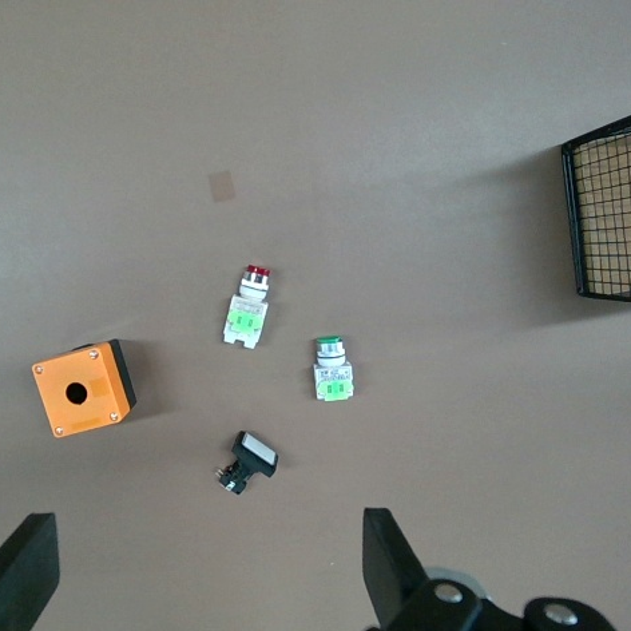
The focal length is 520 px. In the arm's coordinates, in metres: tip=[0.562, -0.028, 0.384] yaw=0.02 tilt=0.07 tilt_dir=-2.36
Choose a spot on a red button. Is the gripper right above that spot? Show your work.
Red button: pixel (245, 308)
Where the gripper would land: (254, 338)
Gap right in the picture ≈ -0.008 m
Gap up in the picture ≈ 0.031 m
Picture right, in the arm's axes = (cos(yaw), sin(yaw)) = (cos(0.02), sin(0.02)) = (1.000, 0.020)
Picture up, in the arm's axes = (-sin(yaw), cos(yaw)) = (-0.020, 1.000)
Move = gap right × picture right + gap up × picture up = -0.008 × (1.000, 0.020) + 0.031 × (-0.020, 1.000) = (-0.009, 0.031) m
Goal = tip + move = (0.562, -0.028) + (-0.009, 0.031) = (0.553, 0.003) m
Length of the move = √((-0.009)² + 0.031²) = 0.032 m
Lined up (within 0.02 m)? 0.032 ≥ 0.02, so no
